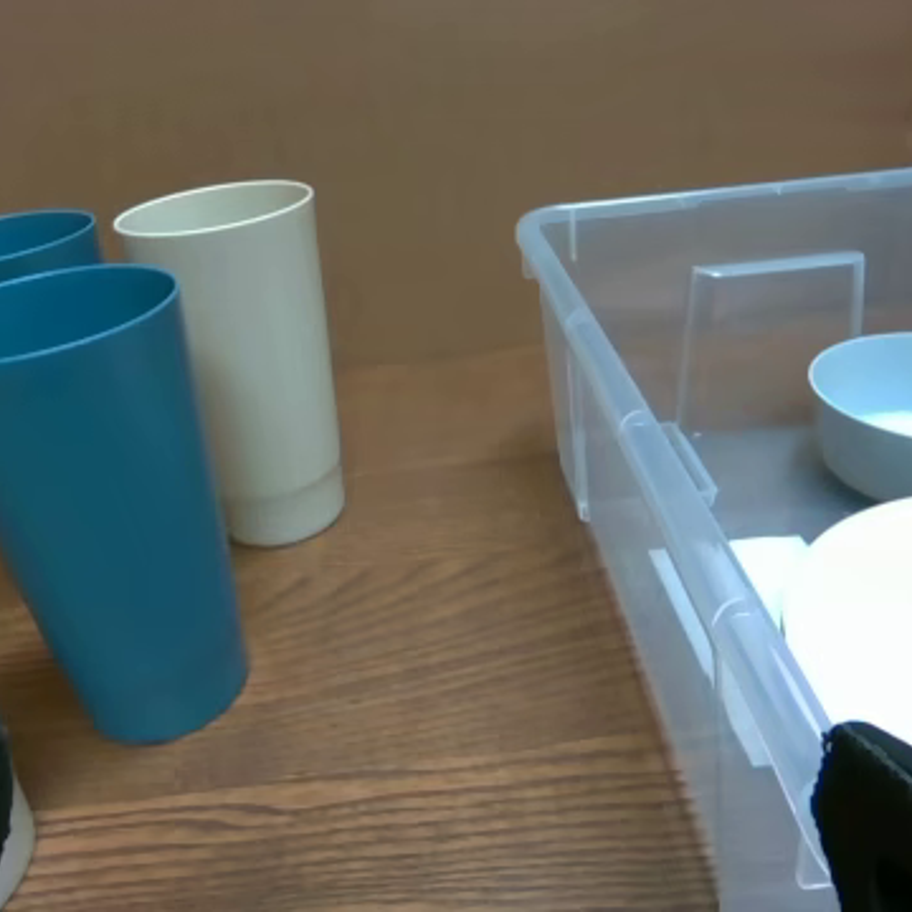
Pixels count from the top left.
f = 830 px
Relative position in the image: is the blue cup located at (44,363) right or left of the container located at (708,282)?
Left.
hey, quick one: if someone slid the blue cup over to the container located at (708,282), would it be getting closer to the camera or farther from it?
Farther.
